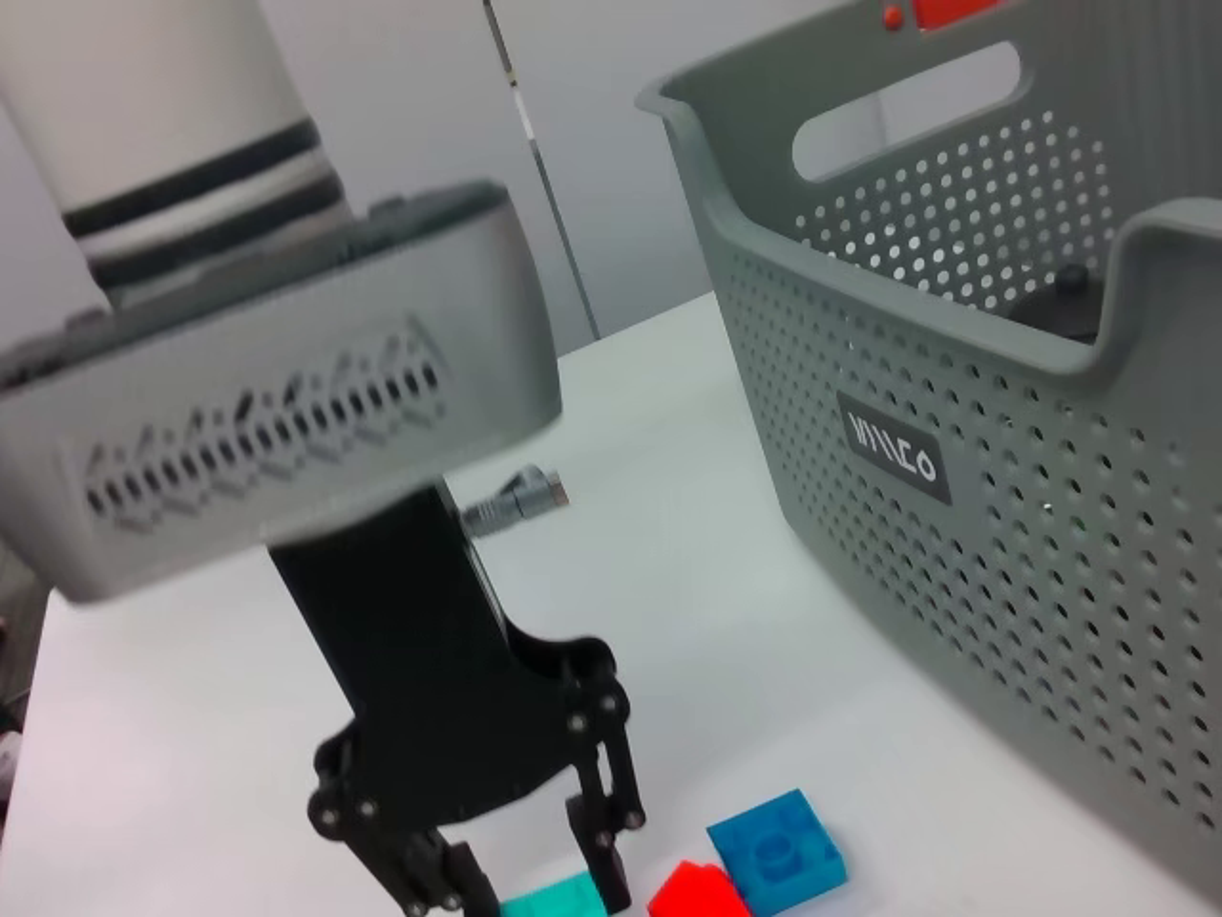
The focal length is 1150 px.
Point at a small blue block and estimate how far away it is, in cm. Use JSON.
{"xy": [783, 860], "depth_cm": 33.2}
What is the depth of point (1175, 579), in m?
0.239
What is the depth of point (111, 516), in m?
0.208
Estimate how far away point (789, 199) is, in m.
0.474
